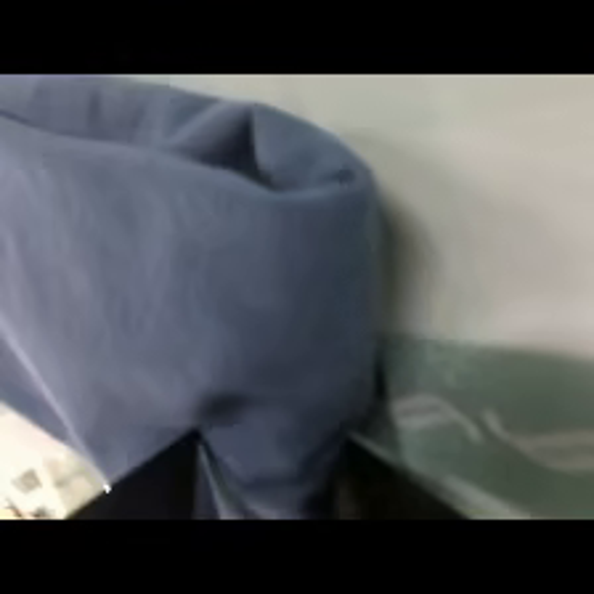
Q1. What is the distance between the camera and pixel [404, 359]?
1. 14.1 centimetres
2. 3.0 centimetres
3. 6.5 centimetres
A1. 1.

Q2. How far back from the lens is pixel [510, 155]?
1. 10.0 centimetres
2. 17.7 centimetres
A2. 1.

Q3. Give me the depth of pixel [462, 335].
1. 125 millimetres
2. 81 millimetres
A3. 1.

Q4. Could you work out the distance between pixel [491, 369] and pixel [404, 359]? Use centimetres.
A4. 2.2 centimetres

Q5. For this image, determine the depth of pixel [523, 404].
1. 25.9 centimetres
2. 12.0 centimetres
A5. 2.

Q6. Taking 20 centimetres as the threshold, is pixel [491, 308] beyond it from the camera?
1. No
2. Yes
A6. 1.

